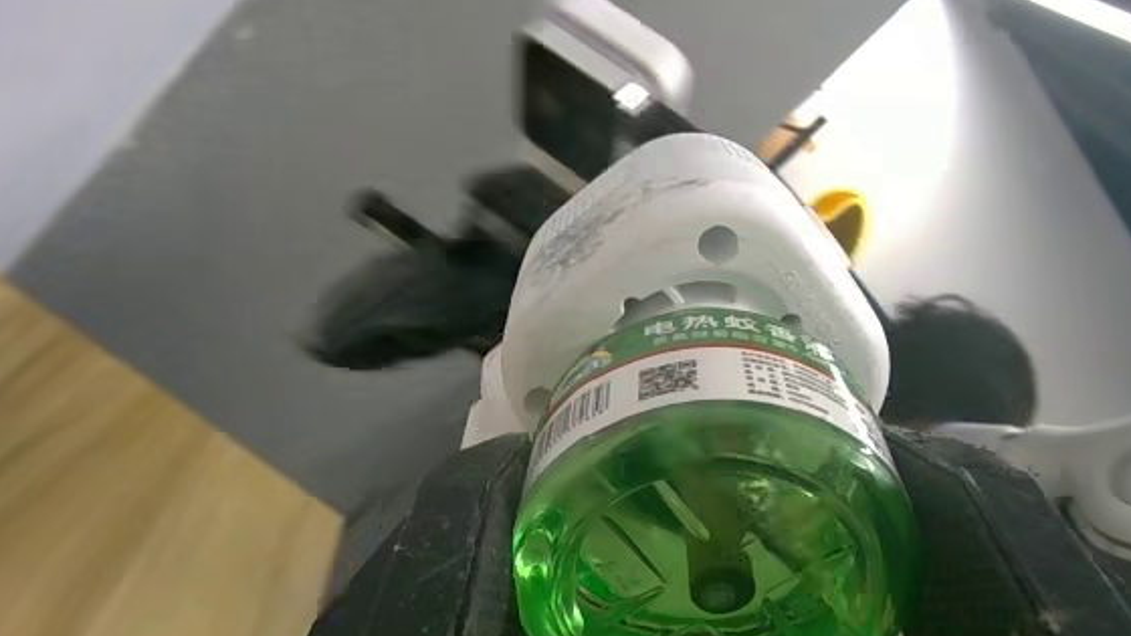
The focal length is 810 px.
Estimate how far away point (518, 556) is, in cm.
8.3
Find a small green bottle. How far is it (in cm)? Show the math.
Location: (717, 546)
Endpoints: (530, 476), (917, 560)
Span in the image = sqrt((917 - 530)^2 + (560 - 476)^2) = 396 px
Real span: about 4.0 cm
Depth = focal length * real span / span in the image = 810 * 4.0 / 396 = 8.2 cm
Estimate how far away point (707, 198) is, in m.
0.111
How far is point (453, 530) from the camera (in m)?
0.075
